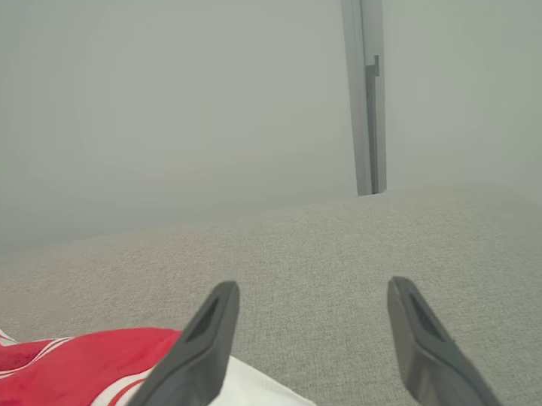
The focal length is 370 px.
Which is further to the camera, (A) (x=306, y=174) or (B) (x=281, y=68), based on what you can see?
(A) (x=306, y=174)

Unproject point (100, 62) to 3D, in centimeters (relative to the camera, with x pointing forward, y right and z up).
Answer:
(71.8, -29.5, 24.2)

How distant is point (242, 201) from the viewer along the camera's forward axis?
31.98 inches

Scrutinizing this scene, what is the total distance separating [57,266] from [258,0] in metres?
0.521

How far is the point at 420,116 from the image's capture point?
2.418ft

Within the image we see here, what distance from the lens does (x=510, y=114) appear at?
0.728m

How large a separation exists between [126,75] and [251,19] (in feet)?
0.794

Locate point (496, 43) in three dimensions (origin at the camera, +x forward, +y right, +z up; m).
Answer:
(0.683, 0.411, 0.293)

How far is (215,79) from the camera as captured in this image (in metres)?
0.722

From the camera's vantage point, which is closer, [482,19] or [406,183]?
[482,19]

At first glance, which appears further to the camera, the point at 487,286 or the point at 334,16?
the point at 334,16

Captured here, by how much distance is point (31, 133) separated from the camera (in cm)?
77.0

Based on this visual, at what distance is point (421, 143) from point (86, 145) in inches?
26.07

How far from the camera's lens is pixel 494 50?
0.687 metres

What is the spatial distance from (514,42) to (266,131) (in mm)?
487

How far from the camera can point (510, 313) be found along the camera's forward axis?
239 millimetres

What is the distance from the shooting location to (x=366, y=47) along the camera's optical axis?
69.5 centimetres
